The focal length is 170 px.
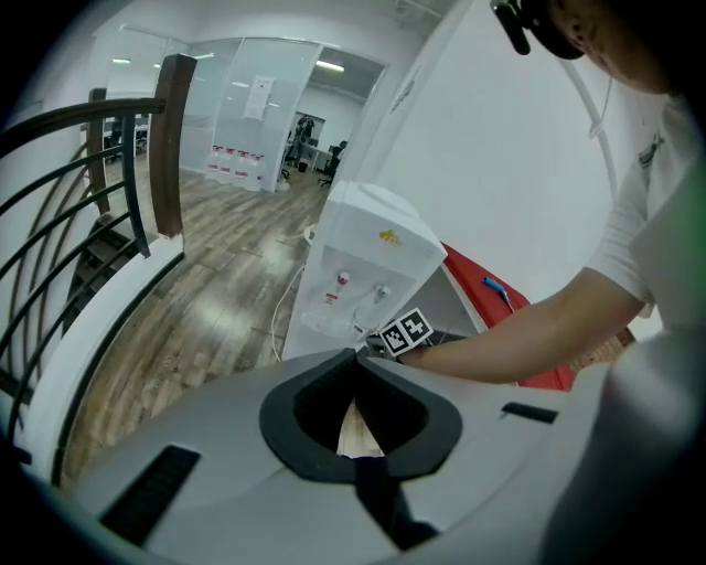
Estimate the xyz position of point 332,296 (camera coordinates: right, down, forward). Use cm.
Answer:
(-6.4, 5.0, 49.8)

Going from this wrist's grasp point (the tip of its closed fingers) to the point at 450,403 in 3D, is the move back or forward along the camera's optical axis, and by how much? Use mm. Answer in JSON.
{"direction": "back", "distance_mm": 58}

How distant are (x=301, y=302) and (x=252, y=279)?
834 mm

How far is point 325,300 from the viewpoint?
0.51 meters

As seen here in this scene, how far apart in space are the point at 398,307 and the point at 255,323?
83.6 centimetres

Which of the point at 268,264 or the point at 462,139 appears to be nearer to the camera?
the point at 462,139

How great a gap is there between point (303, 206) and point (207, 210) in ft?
4.35

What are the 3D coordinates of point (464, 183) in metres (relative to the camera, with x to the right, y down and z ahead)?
(0.510, -0.442, 0.616)

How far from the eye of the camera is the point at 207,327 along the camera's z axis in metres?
0.73

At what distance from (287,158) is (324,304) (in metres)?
4.41

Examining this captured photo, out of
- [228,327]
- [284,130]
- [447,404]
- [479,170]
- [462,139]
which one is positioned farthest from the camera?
[284,130]

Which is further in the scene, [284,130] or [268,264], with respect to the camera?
[284,130]

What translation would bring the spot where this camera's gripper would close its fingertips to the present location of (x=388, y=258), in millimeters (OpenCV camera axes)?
(72, -102, 264)

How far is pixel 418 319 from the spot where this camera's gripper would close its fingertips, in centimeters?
23.6

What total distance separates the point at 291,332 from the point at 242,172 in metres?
2.77

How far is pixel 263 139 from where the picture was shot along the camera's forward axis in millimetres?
1887

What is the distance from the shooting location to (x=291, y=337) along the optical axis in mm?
623

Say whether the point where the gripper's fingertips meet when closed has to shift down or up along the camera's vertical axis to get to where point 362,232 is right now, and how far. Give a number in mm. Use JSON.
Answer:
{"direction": "up", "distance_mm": 152}

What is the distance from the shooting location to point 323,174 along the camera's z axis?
423.7cm

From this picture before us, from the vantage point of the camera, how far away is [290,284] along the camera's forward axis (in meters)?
1.21

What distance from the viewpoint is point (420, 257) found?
367 mm

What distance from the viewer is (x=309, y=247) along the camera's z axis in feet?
5.41

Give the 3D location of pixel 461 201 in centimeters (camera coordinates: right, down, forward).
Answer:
(51.4, -37.5, 66.9)

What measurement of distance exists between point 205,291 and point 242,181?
2.18 m

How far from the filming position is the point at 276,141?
1.96 metres

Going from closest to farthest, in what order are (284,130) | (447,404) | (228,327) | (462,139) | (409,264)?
(447,404) < (409,264) < (462,139) < (228,327) < (284,130)

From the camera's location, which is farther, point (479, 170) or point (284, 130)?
point (284, 130)
